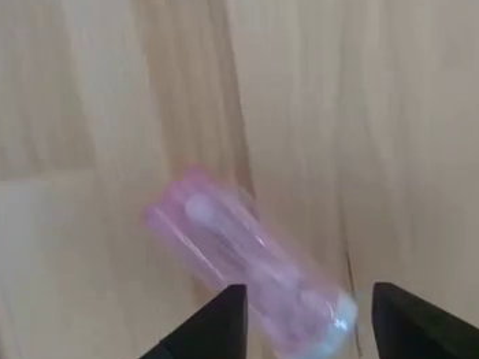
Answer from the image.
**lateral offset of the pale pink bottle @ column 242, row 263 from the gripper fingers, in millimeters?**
18mm to the left

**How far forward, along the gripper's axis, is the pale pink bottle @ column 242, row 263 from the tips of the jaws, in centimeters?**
2.3cm

